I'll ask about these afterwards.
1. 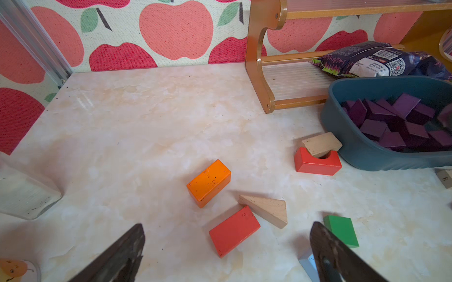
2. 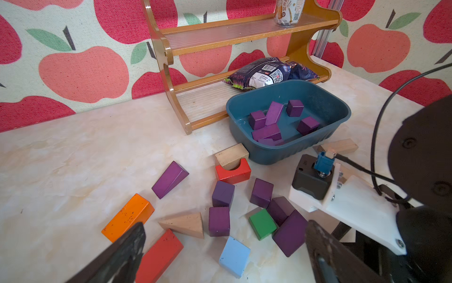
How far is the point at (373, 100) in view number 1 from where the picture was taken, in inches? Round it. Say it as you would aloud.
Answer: thirteen inches
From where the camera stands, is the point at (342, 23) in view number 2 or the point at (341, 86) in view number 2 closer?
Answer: the point at (341, 86) in view number 2
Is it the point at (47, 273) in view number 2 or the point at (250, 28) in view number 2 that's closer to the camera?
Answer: the point at (47, 273) in view number 2
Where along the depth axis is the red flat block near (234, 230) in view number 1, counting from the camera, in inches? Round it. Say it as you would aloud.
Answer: eight inches
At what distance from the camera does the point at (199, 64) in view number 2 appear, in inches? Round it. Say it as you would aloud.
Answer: nineteen inches
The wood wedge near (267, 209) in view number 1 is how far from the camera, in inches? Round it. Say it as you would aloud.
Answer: eight inches
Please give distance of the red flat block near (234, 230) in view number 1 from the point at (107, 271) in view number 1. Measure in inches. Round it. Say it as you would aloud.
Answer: six inches
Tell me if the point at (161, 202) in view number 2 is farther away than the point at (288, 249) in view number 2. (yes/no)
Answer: yes
